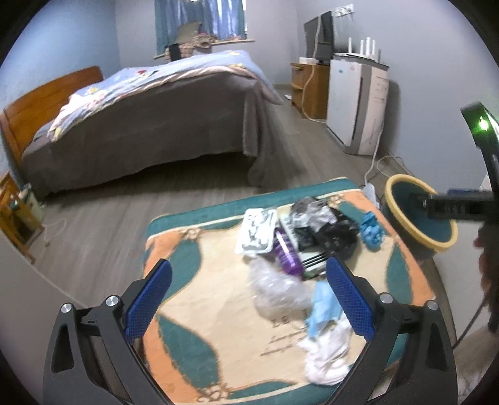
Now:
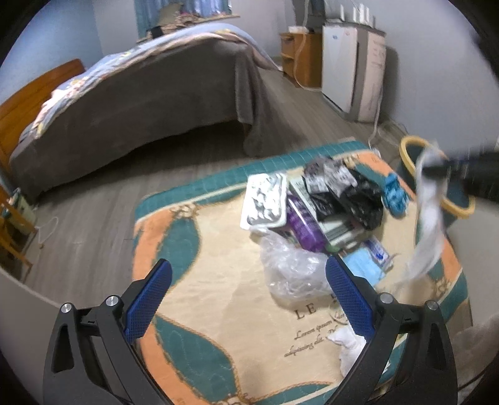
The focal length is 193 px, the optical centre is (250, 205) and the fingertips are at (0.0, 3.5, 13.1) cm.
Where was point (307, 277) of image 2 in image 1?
[282, 293]
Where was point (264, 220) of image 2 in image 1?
[255, 247]
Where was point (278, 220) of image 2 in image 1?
[265, 248]
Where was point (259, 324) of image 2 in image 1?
[242, 328]
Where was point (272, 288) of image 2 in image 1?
[255, 300]
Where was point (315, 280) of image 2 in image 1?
[289, 296]
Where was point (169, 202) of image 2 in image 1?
[178, 225]
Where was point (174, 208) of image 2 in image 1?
[182, 230]
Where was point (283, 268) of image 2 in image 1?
[264, 285]
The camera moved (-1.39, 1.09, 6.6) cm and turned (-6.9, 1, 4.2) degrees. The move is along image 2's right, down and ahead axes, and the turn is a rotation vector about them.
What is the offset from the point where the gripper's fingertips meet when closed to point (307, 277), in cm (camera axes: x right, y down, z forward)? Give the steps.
In image 1: (282, 293)
Lens distortion: small
With the camera's turn undone = (282, 293) rotated by (6.9, -1, -4.2) degrees = (282, 264)
Shift in x = 282 - 307 = -25 px
Pixels from centre = 282 - 250 = 32 px
Depth = (focal length * move right - pixels from centre * move ahead) / shift = (193 * (-1.39) - 32 * 6.6) / (-25) = (-268.27 - 211.2) / (-25) = -479.47 / (-25) = 19.2 cm
Right of the camera ≈ 6.2 cm
Down from the camera ≈ 7.8 cm
From the fingertips = (right, down, depth) - fingertips = (6.2, 7.8, 19.2) - (0.0, 3.5, 13.1) = (6.2, 4.3, 6.1) cm
Would the fingertips close on that exact spot? no
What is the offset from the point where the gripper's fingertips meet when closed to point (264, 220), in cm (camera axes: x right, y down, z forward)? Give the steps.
In image 1: (255, 247)
Lens distortion: too large to triangulate
Depth by eye ≈ 27.0 cm
Right of the camera ≈ 2.1 cm
Down from the camera ≈ 2.0 cm
From the fingertips = (right, down, depth) - fingertips = (2.1, 2.0, 27.0) - (0.0, 3.5, 13.1) = (2.1, -1.5, 13.9) cm
Would the fingertips close on that exact spot? no
